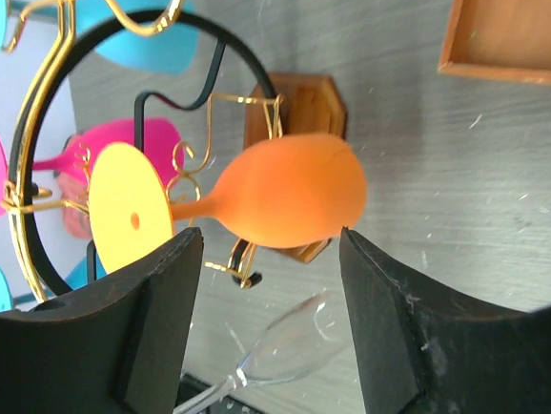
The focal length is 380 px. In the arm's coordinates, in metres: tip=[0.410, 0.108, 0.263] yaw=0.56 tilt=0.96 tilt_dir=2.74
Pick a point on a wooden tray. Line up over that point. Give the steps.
Wooden tray: pixel (516, 28)
Where the gripper would land: (445, 180)
Error right in the image ≈ 0.048 m
Error up in the image ≈ 0.122 m
Image right, in the arm's axes = (cos(yaw), sin(yaw)) = (cos(0.56), sin(0.56)) = (0.847, 0.531)
Image up, in the arm's axes = (-sin(yaw), cos(yaw)) = (-0.531, 0.847)
Move = error right × image right + error up × image up = 0.048 × (0.847, 0.531) + 0.122 × (-0.531, 0.847) = (-0.024, 0.129) m
Goal = tip + move = (0.410, 0.108) + (-0.024, 0.129) = (0.386, 0.237) m
Distance to move = √((-0.024)² + 0.129²) = 0.131 m
Lined up before moving (within 0.02 m)? 0.131 ≥ 0.02, so no
